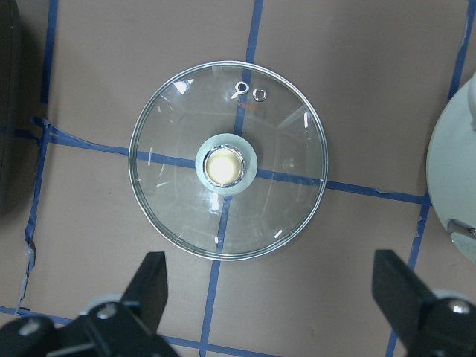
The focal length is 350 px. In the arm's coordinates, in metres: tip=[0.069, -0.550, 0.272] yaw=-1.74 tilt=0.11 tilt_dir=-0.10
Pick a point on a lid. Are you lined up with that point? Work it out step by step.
Lid: pixel (228, 152)
Going straight down, the gripper lands at: (260, 188)
Error right in the picture ≈ -0.033 m
Error up in the picture ≈ 0.045 m
Picture right, in the arm's axes = (cos(yaw), sin(yaw)) = (cos(-1.74), sin(-1.74)) = (-0.168, -0.986)
Picture up, in the arm's axes = (-sin(yaw), cos(yaw)) = (0.986, -0.168)
Move = error right × picture right + error up × picture up = -0.033 × (-0.168, -0.986) + 0.045 × (0.986, -0.168) = (0.050, 0.025) m
New position = tip + move = (0.069, -0.550) + (0.050, 0.025) = (0.119, -0.525) m
Distance to move = √(0.050² + 0.025²) = 0.056 m
Lined up (within 0.02 m)? 0.056 ≥ 0.02, so no
